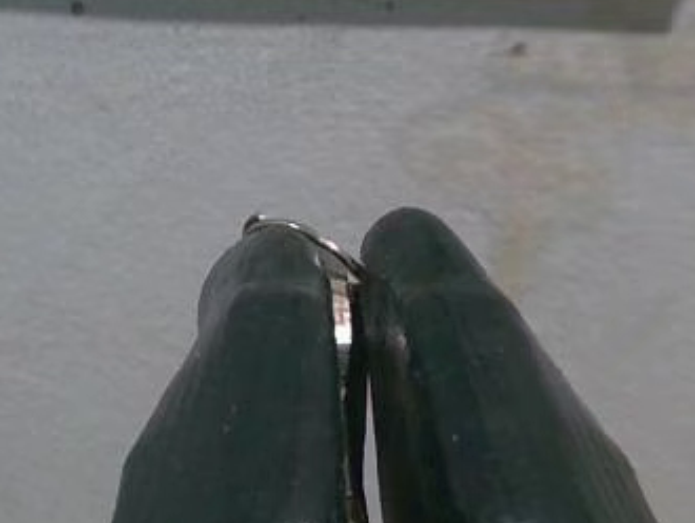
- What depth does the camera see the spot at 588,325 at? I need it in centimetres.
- Estimated at 25.4 cm.
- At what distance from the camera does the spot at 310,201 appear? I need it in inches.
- The spot at 310,201 sits about 9.4 in away.
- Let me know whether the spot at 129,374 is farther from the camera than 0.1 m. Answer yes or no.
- yes
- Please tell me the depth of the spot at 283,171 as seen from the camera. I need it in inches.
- It's roughly 9.2 in from the lens.
